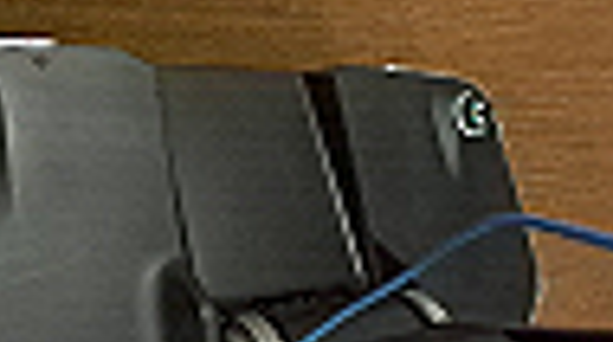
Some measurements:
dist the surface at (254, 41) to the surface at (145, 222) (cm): 39
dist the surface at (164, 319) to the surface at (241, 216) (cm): 14
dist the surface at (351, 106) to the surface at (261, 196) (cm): 14
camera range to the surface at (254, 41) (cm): 80
